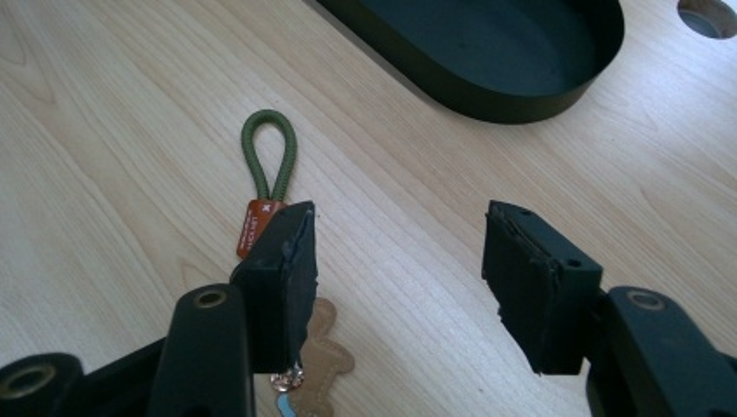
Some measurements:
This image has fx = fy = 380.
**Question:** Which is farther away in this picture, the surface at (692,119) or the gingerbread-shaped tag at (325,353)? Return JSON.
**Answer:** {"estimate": "surface at (692,119)"}

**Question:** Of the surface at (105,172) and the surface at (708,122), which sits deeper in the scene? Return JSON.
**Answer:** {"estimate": "surface at (708,122)"}

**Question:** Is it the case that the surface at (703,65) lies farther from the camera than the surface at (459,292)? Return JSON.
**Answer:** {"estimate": true}

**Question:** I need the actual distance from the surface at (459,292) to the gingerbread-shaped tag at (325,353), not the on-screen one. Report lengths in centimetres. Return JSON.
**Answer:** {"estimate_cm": 7.8}

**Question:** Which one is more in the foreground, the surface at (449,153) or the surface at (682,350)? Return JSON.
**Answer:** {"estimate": "surface at (682,350)"}

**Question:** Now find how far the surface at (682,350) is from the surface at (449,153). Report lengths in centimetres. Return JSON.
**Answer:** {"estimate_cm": 19.2}

